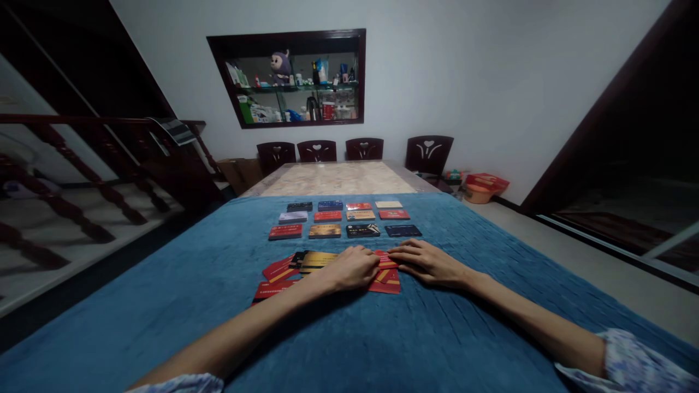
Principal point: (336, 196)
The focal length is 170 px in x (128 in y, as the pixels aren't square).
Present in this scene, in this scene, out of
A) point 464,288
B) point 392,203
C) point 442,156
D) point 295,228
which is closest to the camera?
point 464,288

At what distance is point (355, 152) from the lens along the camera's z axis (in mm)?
1896

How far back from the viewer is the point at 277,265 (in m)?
0.376

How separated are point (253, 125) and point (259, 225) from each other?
1912 mm

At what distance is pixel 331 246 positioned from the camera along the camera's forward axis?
425 mm

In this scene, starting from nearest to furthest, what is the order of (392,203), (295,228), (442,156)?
1. (295,228)
2. (392,203)
3. (442,156)

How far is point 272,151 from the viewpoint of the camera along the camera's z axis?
1964mm

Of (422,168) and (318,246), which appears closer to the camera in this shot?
(318,246)

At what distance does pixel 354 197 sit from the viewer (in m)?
0.707

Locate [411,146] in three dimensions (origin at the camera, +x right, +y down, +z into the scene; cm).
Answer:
(80.2, -71.3, 183.7)

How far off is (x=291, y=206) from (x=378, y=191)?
392 mm

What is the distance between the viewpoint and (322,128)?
6.165 ft

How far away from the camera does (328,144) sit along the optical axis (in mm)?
1846

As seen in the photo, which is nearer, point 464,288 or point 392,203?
point 464,288

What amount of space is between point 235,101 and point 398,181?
191.4 cm

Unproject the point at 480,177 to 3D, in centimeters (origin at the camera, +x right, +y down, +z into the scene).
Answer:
(161.2, -28.4, 192.8)

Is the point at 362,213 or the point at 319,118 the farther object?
the point at 319,118

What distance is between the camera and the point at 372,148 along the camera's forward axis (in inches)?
74.48

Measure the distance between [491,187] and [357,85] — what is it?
198.5cm

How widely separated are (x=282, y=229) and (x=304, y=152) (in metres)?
1.618

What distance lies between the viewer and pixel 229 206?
702mm

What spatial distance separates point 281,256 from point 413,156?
1.929 metres

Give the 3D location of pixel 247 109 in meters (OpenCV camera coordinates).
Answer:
(-0.917, -1.187, 1.761)
